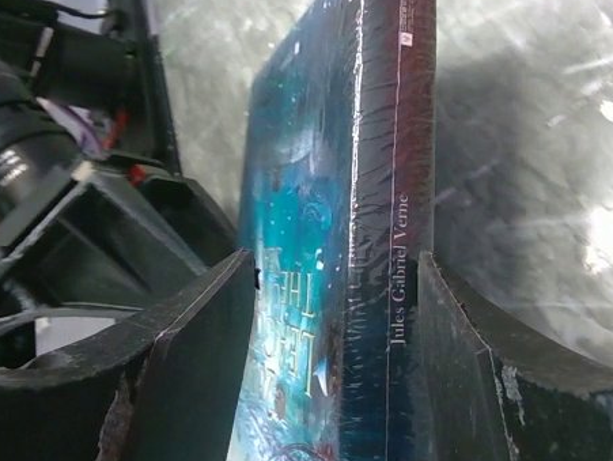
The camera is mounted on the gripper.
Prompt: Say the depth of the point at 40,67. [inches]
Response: 15.7

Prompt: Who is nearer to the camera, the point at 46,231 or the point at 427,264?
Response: point at 427,264

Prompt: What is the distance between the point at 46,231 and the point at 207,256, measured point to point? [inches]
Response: 3.5

